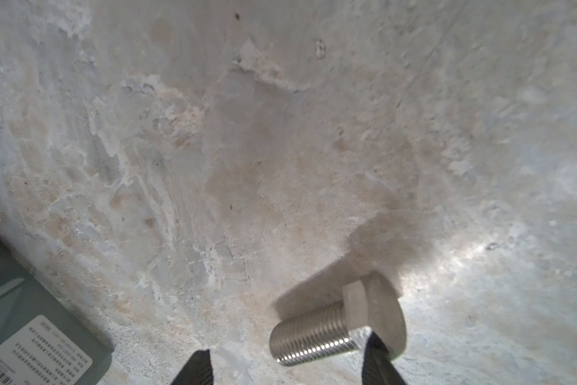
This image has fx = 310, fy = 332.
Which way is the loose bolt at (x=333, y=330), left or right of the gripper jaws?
Right.

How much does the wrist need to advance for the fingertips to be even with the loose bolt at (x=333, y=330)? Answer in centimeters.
~1.4 cm.

